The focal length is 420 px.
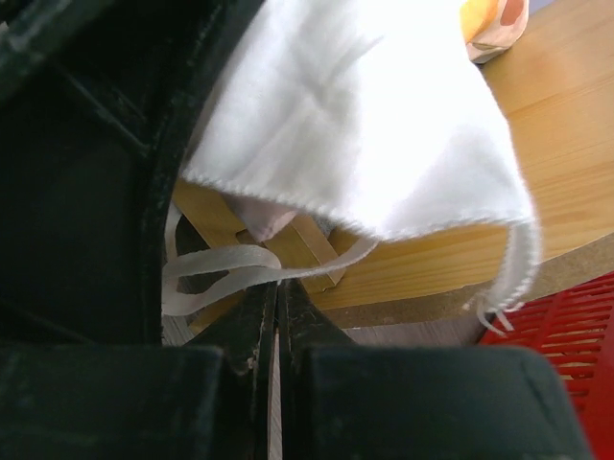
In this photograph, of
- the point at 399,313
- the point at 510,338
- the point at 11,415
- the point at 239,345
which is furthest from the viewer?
the point at 510,338

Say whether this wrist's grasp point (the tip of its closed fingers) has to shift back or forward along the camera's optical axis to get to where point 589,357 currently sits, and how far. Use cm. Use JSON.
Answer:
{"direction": "forward", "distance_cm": 13.3}

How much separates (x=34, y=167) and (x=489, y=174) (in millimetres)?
79

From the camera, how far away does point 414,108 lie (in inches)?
3.15

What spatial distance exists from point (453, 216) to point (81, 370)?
6.8 centimetres

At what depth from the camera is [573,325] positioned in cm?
33.2

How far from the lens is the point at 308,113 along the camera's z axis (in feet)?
0.259

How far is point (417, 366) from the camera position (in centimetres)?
3.4

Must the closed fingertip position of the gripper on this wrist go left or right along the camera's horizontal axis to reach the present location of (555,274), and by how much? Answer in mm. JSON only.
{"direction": "right", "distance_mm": 70}

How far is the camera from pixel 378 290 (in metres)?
0.126

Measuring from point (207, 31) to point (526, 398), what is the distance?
0.060m

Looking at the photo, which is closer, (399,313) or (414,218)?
(414,218)

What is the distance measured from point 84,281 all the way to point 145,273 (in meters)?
0.010

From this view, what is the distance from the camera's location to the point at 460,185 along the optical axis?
0.268ft

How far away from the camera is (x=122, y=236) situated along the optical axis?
0.071m

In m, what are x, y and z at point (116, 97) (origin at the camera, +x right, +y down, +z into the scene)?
(-0.028, -0.020, 0.060)

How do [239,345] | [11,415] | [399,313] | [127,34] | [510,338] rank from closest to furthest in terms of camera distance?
[11,415]
[127,34]
[239,345]
[399,313]
[510,338]

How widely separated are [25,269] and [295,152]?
0.167ft

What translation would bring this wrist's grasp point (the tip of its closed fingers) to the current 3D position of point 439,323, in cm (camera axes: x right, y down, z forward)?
(12.6, 6.4, 21.9)

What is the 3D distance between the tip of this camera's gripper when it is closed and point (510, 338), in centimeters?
29.4

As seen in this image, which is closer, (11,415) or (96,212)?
(11,415)

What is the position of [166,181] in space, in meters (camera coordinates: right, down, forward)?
(-0.024, -0.008, 0.068)

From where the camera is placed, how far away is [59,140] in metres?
0.058

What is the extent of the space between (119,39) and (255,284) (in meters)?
0.083

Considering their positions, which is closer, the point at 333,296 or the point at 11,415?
the point at 11,415

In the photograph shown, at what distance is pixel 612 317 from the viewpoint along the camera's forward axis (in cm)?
31.4

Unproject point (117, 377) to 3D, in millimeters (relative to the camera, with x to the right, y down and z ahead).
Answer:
(-15, 12, 32)
